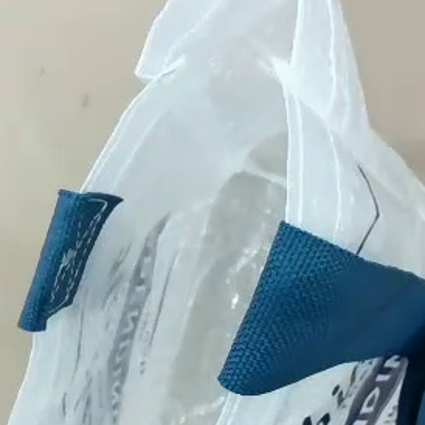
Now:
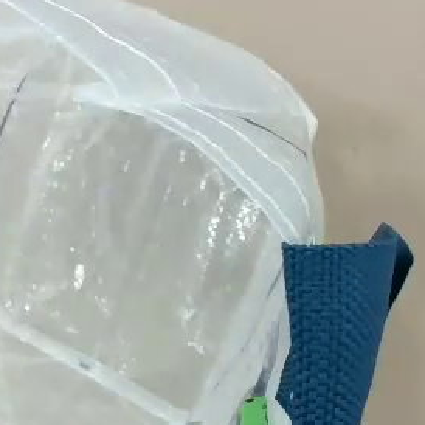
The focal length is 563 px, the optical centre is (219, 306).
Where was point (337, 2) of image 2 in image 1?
out of view
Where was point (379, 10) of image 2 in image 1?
out of view
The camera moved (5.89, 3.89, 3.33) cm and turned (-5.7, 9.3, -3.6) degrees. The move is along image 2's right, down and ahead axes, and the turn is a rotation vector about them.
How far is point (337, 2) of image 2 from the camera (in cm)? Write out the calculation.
Match in image 1: out of view, so can't triangulate
Estimated depth ≈ 32.9 cm
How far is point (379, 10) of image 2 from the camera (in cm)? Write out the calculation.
Match in image 1: out of view, so can't triangulate
Estimated depth ≈ 32.6 cm
